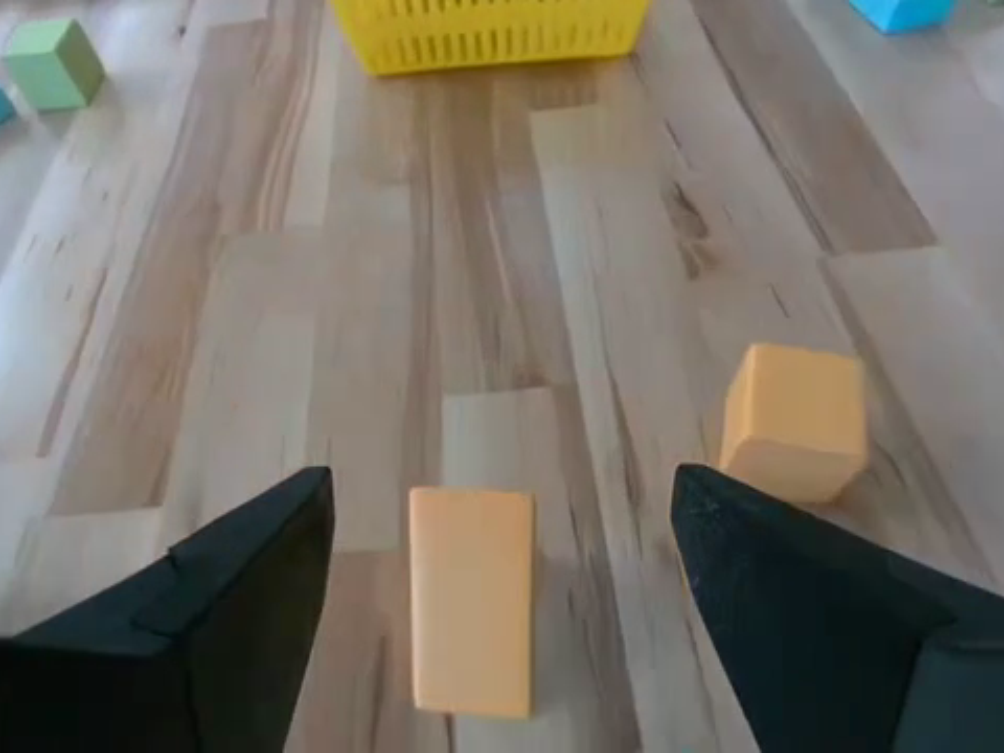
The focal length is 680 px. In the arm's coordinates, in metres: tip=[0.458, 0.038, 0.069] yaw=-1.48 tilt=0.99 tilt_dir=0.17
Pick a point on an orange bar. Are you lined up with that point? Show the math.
Orange bar: pixel (469, 599)
Spot straight below the gripper: (527, 606)
Offset right in the image ≈ -0.014 m
Offset up in the image ≈ 0.002 m
Image right, in the arm's axes = (cos(yaw), sin(yaw)) = (cos(-1.48), sin(-1.48)) = (0.091, -0.996)
Image up, in the arm's axes = (-sin(yaw), cos(yaw)) = (0.996, 0.091)
Move = offset right · image right + offset up · image up = -0.014 · (0.091, -0.996) + 0.002 · (0.996, 0.091) = (0.001, 0.014) m
Goal = tip + move = (0.458, 0.038) + (0.001, 0.014) = (0.459, 0.052) m
Distance to move = √(0.001² + 0.014²) = 0.014 m
Lined up (within 0.02 m)? 0.014 < 0.02, so yes
